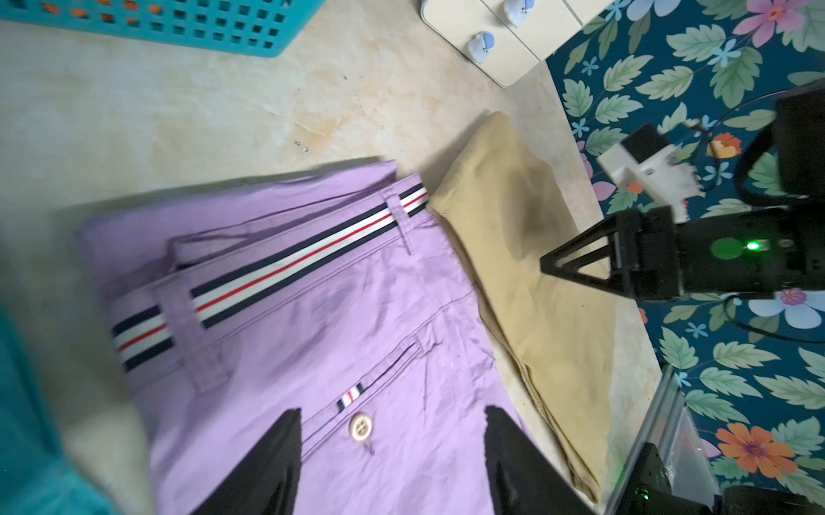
If I wanted my jaws lined up with the lilac pants at (312, 311), how far would I slide sideways?
a) right 2 inches
b) left 2 inches
b)

which way to nudge the arm for the white-and-blue drawer box at (492, 44), left or right
a) right
b) left
a)

What advance is still needed to bring the fingertips level with the white-and-blue drawer box at (492, 44)?
a) 7 inches
b) 15 inches
b)

Is the gripper going to be short of the lilac pants at (312, 311) even after moving 5 inches in the direction it points?
a) Yes
b) No
b)

